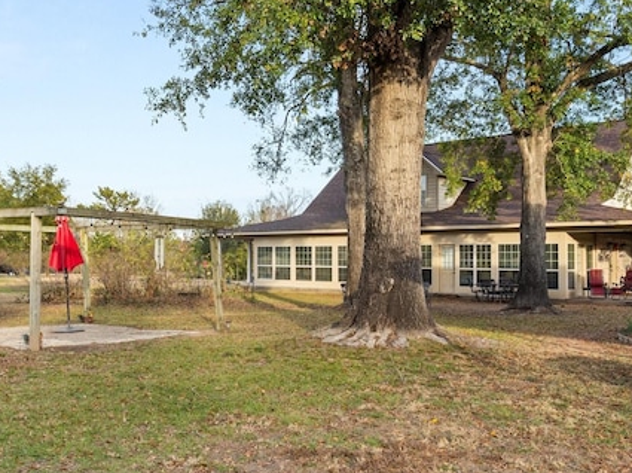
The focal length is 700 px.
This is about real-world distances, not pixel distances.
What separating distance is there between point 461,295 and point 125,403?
66.3ft

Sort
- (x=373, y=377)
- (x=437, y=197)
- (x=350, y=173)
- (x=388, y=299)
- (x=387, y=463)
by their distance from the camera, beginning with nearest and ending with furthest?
(x=387, y=463), (x=373, y=377), (x=388, y=299), (x=350, y=173), (x=437, y=197)

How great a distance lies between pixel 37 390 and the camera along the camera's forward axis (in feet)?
24.9

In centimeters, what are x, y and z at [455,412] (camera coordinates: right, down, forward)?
(132, 167, 671)

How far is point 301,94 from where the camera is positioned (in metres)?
18.7

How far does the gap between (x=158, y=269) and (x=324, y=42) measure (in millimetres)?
11326

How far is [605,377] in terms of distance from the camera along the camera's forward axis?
866 centimetres

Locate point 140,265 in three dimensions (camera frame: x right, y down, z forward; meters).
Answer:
(-5.20, 0.86, 20.62)

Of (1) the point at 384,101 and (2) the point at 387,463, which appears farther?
(1) the point at 384,101

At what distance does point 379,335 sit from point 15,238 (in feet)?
85.1

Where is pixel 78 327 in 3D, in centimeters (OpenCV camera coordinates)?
(-484, 186, 1409)

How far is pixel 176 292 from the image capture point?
20986mm

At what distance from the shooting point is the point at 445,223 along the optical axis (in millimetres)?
25804

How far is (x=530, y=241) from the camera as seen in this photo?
19.5 meters

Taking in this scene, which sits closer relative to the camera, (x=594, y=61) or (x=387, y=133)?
(x=387, y=133)

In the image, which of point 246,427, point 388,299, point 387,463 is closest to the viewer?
point 387,463

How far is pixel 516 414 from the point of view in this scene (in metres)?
6.65

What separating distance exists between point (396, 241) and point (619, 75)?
36.4 feet

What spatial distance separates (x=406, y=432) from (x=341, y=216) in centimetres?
2444

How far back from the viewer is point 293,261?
3004 centimetres

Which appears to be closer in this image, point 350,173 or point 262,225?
point 350,173

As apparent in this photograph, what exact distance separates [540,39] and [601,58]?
17.6 ft

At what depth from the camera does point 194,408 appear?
6.79 m
